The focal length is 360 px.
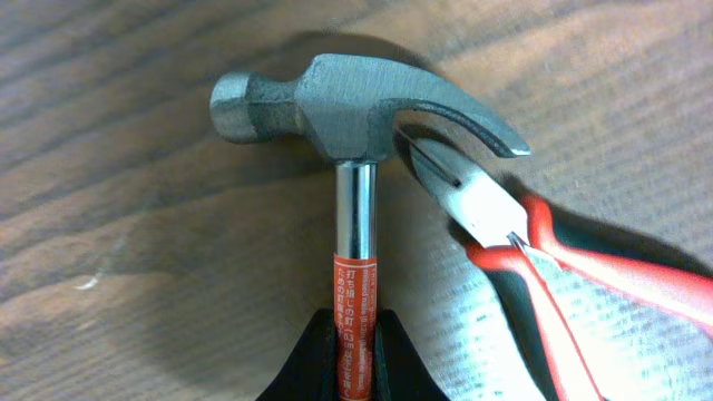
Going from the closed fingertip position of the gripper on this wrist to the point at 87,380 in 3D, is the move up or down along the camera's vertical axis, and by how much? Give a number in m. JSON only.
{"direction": "down", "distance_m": 0.019}

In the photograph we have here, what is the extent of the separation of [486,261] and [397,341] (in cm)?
3.1

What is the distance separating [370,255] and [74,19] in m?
0.098

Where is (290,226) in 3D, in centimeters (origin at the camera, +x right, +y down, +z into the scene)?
(-1.8, 0.7, 9.6)

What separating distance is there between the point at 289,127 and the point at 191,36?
0.038 meters

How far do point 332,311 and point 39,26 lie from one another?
0.350 ft

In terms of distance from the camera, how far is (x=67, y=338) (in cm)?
10.4

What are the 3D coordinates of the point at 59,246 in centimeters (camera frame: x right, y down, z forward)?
(-8.5, 1.3, 10.1)

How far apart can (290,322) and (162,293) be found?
1.46 inches

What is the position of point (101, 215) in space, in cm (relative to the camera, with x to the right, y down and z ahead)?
(-7.1, 0.4, 9.9)

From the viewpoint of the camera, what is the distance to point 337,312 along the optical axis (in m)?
0.082

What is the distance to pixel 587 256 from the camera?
0.089m

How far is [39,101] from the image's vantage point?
9.7cm

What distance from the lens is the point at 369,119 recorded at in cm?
7.6

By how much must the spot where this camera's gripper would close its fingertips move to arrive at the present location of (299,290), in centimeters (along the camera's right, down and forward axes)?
(-1.5, -1.0, 0.3)

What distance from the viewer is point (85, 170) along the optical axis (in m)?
0.098

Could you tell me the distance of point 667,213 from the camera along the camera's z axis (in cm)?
9.0

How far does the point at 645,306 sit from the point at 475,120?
2.70 inches

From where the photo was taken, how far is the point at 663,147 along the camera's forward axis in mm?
88

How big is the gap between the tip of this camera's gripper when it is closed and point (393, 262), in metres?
0.020

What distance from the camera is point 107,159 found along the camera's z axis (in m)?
0.097

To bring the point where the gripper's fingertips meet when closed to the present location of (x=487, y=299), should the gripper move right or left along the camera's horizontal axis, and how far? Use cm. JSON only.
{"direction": "right", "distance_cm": 3.5}
